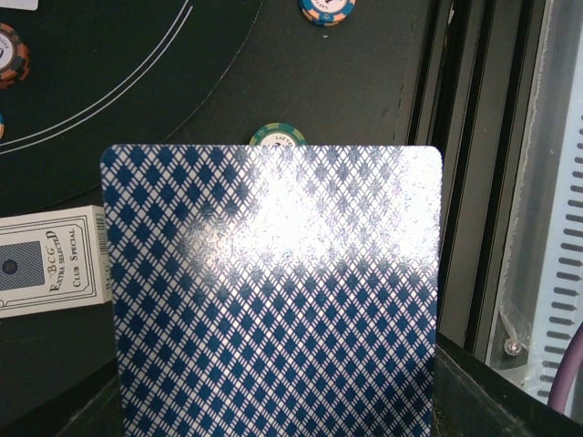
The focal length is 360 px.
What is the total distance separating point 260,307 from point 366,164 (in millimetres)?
34

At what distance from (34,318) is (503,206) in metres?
0.35

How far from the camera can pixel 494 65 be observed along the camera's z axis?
271 mm

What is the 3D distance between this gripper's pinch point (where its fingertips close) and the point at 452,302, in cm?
20.6

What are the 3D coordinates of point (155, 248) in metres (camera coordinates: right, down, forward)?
(-0.024, 0.005, 0.064)

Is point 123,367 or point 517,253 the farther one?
point 517,253

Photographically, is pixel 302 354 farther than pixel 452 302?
No

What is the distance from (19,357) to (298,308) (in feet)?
0.88

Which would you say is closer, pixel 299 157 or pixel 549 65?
pixel 299 157

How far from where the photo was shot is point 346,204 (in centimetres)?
6.9

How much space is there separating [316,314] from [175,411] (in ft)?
0.11

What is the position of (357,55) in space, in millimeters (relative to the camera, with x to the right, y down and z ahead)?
(49, -124, 266)

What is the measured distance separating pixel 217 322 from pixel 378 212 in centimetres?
3.7

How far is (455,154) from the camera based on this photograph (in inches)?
10.57

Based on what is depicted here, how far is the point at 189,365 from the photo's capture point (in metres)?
0.07

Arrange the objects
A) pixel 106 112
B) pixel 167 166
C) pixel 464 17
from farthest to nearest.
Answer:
1. pixel 464 17
2. pixel 106 112
3. pixel 167 166

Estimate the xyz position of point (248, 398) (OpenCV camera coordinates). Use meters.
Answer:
(-0.009, 0.035, 0.069)

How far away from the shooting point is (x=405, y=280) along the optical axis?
2.84 inches

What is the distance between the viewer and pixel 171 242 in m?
0.06

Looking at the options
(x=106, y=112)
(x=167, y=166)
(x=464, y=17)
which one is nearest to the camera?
(x=167, y=166)

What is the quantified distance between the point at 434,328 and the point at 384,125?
216mm

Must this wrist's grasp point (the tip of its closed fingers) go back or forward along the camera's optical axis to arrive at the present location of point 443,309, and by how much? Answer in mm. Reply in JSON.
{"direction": "forward", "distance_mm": 166}

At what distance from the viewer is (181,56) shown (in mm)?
257

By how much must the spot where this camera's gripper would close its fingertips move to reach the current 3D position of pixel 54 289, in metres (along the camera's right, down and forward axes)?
(-0.154, 0.011, 0.132)

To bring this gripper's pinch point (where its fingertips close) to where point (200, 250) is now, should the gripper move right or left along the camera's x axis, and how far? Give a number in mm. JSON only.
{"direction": "left", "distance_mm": 17}

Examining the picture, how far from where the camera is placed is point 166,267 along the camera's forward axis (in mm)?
64

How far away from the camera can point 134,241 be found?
0.206 ft
